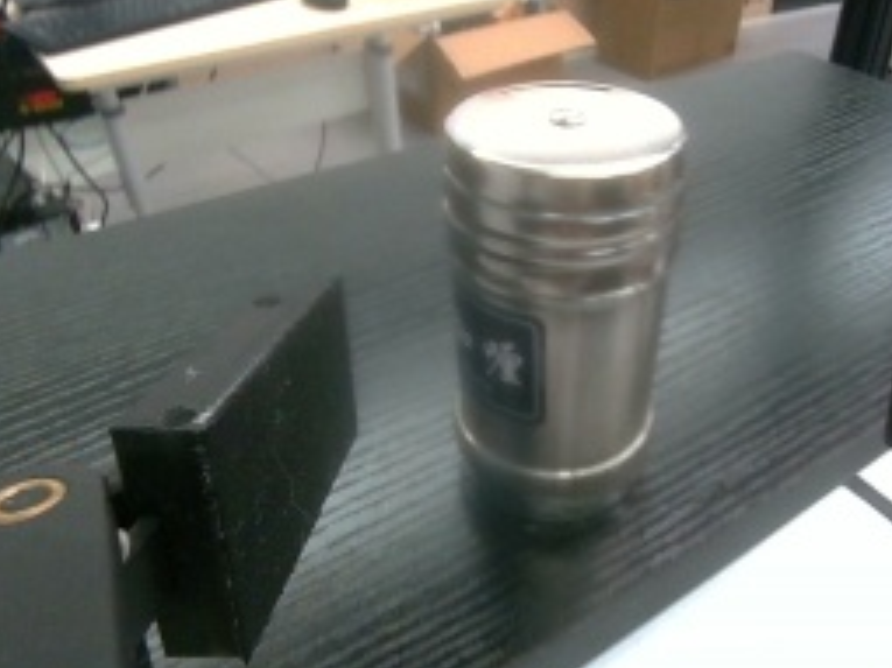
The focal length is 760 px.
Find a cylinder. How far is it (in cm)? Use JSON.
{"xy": [564, 183], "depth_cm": 11.3}
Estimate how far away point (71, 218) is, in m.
1.334
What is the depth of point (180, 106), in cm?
153.3
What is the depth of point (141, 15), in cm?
118.0
